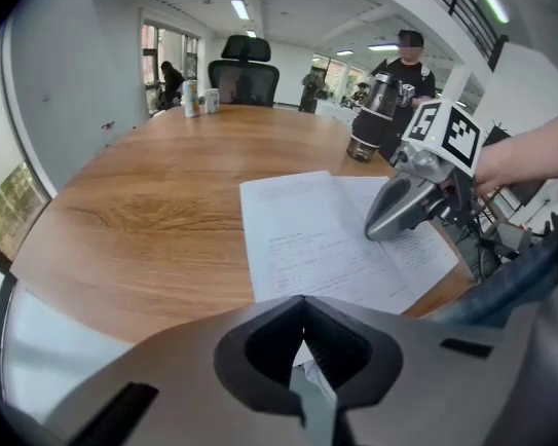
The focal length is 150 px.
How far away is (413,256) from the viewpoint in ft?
0.602

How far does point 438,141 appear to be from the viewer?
0.096 m

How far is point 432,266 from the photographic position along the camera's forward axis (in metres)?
0.171

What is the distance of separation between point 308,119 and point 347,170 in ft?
1.614

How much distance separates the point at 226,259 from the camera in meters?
0.176

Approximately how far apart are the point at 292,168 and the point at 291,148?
10.8 cm

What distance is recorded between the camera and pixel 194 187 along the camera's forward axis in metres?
0.252

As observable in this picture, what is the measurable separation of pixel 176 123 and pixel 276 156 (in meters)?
0.462

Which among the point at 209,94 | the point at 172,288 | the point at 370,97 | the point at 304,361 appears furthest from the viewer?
the point at 209,94

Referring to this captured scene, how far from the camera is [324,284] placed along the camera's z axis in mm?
162

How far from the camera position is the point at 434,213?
0.148 metres

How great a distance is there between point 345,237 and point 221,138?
1.362 ft

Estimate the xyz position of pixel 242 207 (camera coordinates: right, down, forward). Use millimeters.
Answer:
(-55, -24, 230)

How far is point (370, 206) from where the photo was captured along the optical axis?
0.816ft

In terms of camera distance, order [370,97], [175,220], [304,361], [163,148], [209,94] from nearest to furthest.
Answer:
[304,361]
[175,220]
[370,97]
[163,148]
[209,94]

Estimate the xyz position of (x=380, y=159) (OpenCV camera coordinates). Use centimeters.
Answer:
(35.8, -22.8, 45.6)

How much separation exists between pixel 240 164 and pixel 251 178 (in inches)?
2.13

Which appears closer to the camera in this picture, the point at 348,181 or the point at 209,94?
the point at 348,181

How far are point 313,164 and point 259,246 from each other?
24.9 centimetres

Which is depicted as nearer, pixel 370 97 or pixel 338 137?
pixel 370 97

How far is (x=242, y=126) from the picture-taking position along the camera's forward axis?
478 millimetres

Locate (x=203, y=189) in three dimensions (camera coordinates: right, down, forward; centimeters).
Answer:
(-12.7, -5.5, 25.0)
